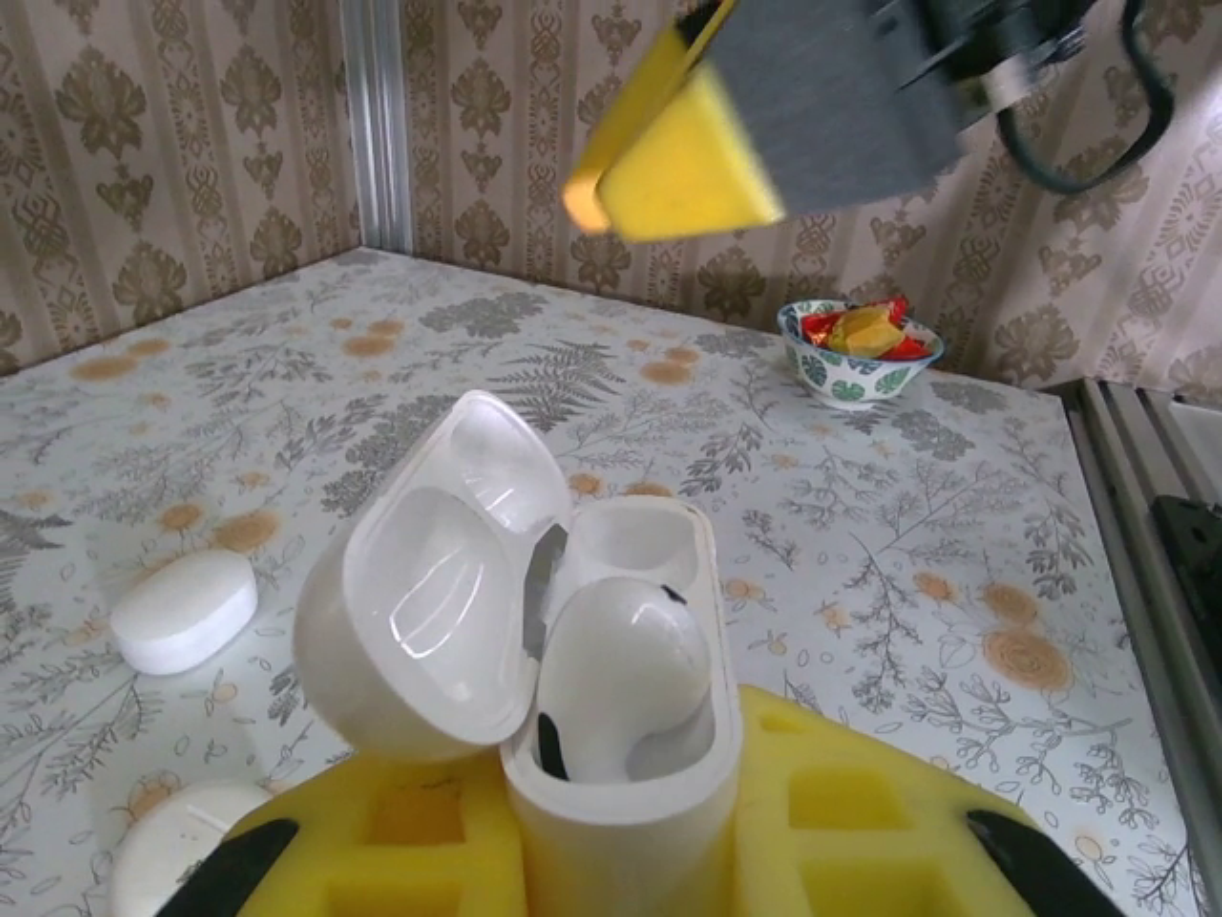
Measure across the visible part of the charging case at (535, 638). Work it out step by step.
Physical size: about 4.3 cm
Opposite edges: (378, 492), (729, 818)
Size in the image = sqrt((729 - 378)^2 + (818 - 492)^2) = 479 px
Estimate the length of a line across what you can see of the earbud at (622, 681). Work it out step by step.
Physical size: about 1.7 cm
Opposite edges: (539, 674), (708, 689)
Size in the image = sqrt((708 - 539)^2 + (689 - 674)^2) = 170 px
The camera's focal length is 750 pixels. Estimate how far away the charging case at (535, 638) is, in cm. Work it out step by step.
Distance = focal length * physical size / size in the image = 750 * 4.3 / 479 = 6.7 cm
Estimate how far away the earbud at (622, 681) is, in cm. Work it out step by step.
Distance = focal length * physical size / size in the image = 750 * 1.7 / 170 = 7.5 cm
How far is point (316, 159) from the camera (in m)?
0.739
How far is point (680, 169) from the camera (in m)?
0.153
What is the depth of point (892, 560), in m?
0.409
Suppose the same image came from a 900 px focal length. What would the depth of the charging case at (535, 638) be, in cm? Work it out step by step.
Distance = focal length * physical size / size in the image = 900 * 4.3 / 479 = 8.1 cm
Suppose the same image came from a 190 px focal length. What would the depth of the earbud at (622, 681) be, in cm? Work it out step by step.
Distance = focal length * physical size / size in the image = 190 * 1.7 / 170 = 1.9 cm
